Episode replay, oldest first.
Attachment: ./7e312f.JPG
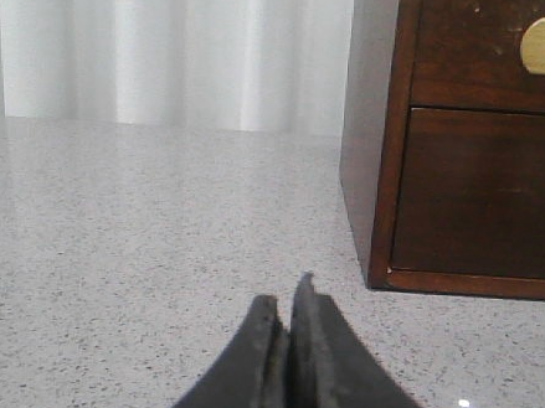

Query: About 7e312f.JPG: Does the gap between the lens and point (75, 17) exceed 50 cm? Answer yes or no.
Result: Yes
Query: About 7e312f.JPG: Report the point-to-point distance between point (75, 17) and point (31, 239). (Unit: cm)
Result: Roughly 40.1 cm in a straight line.
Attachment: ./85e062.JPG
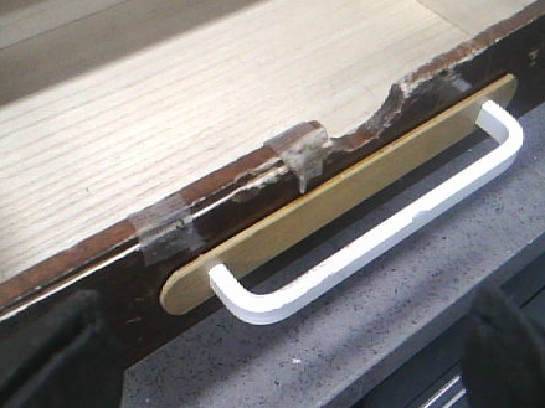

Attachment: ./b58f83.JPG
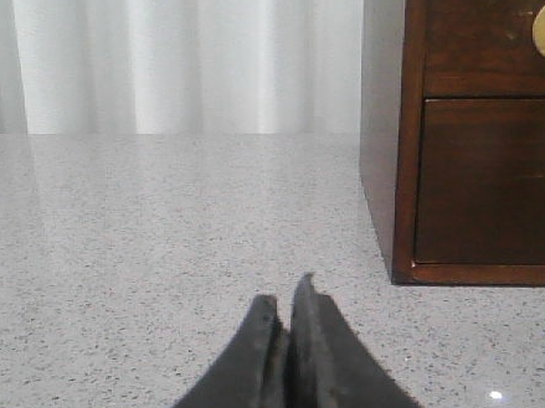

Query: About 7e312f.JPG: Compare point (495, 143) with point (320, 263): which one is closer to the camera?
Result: Point (495, 143), by the look of it.
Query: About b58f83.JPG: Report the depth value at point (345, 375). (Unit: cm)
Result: Maybe 8.0 cm.
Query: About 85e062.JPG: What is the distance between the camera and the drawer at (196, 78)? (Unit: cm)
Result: Roughly 37.8 cm.
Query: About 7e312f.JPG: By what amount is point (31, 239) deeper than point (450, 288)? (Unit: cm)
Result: Close to 5.9 cm.
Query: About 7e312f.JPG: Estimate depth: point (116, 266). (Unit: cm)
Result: 39.3 cm.
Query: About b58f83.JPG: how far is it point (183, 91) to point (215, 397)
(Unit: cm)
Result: Around 72.1 cm.
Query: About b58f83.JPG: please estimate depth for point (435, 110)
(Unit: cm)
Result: Somewhere near 33.5 cm.
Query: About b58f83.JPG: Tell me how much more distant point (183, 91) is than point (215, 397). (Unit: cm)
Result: 69.3 cm, approximately.
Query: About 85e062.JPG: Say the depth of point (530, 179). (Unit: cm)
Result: Depth: 45.3 cm.
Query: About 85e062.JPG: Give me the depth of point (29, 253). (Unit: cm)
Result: It's about 28.6 cm away.
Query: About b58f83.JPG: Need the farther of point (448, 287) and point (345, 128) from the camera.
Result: I'd go with point (345, 128).
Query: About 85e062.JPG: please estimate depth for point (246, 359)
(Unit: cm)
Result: It's 37.4 cm away.
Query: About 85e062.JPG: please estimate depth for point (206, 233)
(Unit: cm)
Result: Estimated at 20.6 cm.
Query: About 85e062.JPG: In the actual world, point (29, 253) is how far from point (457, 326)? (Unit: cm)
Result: It's about 28.7 cm.
